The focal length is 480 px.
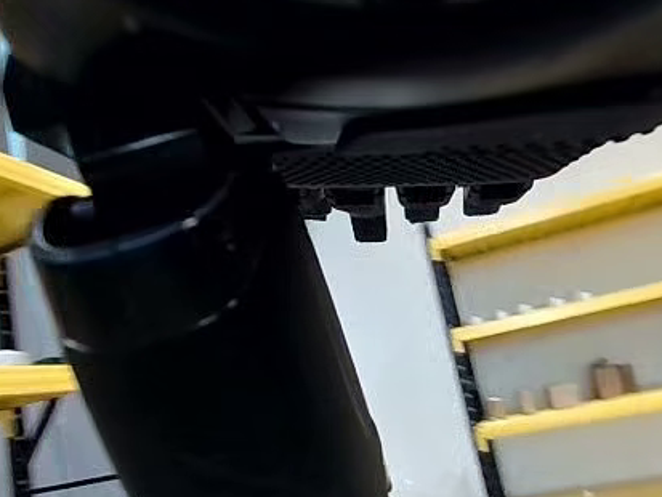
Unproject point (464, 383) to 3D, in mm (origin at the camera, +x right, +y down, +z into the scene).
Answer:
(514, 521, 1780)

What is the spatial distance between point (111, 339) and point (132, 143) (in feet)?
0.078

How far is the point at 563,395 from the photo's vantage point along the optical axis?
1.572 m

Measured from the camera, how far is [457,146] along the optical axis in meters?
0.068

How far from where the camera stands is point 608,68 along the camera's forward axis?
0.178ft

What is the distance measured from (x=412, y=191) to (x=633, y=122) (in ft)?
0.165

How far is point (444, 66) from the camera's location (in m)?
0.056

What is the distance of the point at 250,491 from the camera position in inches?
2.59

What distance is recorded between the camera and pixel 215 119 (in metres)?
0.062

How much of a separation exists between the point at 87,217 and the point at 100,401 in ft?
0.080

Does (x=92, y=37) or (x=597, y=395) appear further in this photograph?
(x=597, y=395)

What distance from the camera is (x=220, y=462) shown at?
0.209 ft

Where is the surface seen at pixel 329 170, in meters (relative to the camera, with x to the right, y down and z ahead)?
(0.000, -0.011, 0.073)

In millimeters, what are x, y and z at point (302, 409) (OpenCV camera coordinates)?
(-4, 22, 65)

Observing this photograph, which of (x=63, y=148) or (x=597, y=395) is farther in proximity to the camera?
(x=597, y=395)

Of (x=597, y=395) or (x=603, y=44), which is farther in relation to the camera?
(x=597, y=395)

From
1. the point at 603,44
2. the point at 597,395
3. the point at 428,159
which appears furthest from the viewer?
the point at 597,395

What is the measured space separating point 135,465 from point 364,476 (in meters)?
0.034

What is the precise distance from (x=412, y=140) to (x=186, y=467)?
5.3 cm

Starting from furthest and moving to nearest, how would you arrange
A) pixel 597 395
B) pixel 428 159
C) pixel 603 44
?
pixel 597 395
pixel 428 159
pixel 603 44

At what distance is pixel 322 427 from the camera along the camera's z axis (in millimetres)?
68

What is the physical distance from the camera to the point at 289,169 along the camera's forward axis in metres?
0.071
